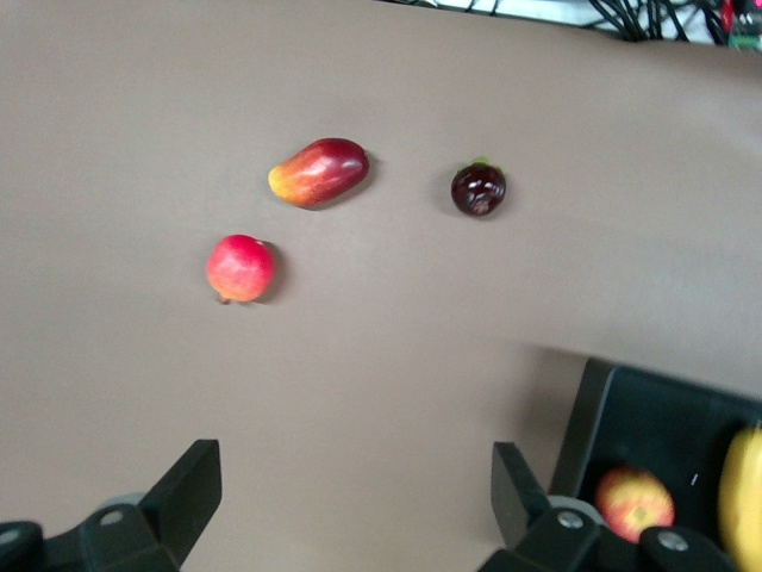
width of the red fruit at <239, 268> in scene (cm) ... 7.7
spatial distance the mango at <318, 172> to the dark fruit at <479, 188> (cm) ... 18.2
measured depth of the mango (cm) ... 52.7
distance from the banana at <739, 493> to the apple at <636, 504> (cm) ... 11.5
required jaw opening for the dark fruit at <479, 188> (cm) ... 6.0
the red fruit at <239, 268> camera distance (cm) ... 52.4
